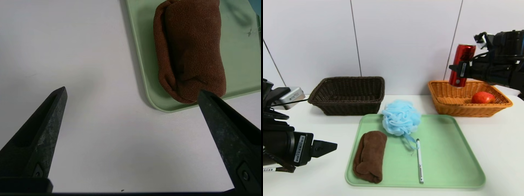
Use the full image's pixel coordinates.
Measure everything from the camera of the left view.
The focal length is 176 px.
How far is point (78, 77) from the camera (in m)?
0.246
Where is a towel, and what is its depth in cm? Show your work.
Position in the image: (190, 51)
Endpoints: (156, 54), (219, 48)
Size in pixels = √((219 − 156)² + (54 − 48)²) = 63 px
True size ≈ 7.2 cm
Distance from the camera = focal length × true size ÷ size in pixels = 176 × 7.2 ÷ 63 = 20.1 cm
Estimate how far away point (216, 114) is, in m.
0.099
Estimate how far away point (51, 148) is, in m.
0.094
